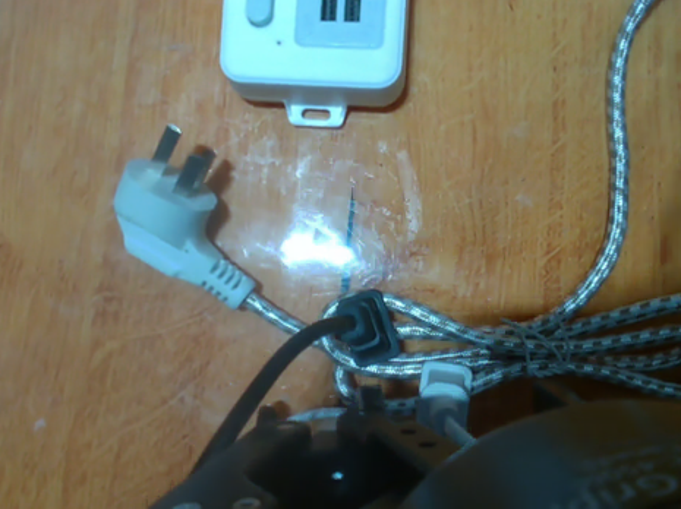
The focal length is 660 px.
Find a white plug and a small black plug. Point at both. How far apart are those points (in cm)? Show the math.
White plug: at (164, 199), depth ≈ 24.8 cm
Small black plug: at (372, 341), depth ≈ 23.1 cm
Offset across the image ≈ 9.2 cm
Depth offset = 24.8 - 23.1 = 1.7 cm
Straight-line distance = sqrt(offset across the image^2 + depth offset^2) = sqrt(9.2^2 + 1.7^2) = 9.4 cm
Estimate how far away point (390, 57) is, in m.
0.25
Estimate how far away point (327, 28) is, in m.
0.25
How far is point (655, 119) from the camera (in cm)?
27.0
